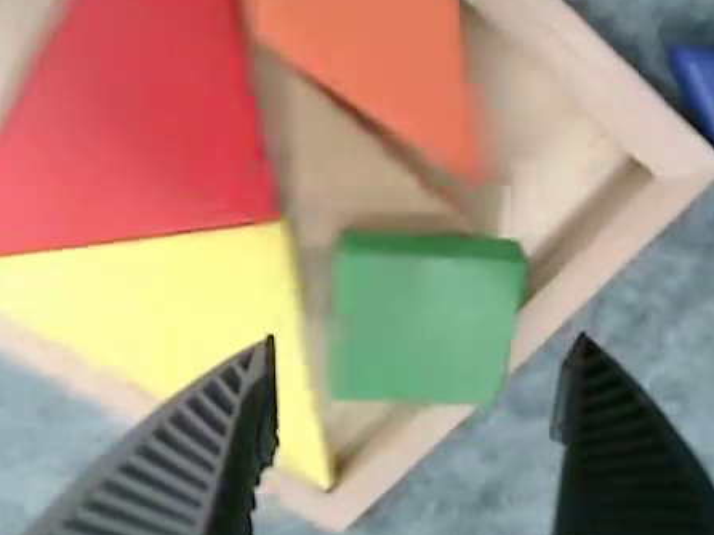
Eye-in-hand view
> Could you estimate how far point (x=58, y=460) is from the camera?
A. 17.7 cm B. 63.3 cm C. 9.4 cm D. 33.5 cm
A. 17.7 cm
> With point (x=80, y=502) as zero, what's the depth of point (x=136, y=191)?
A. 4.8 cm B. 3.0 cm
A. 4.8 cm
> How much extra distance from the camera does point (x=146, y=329) have compared with point (x=109, y=526)?
A. 6.7 cm B. 3.4 cm
A. 6.7 cm
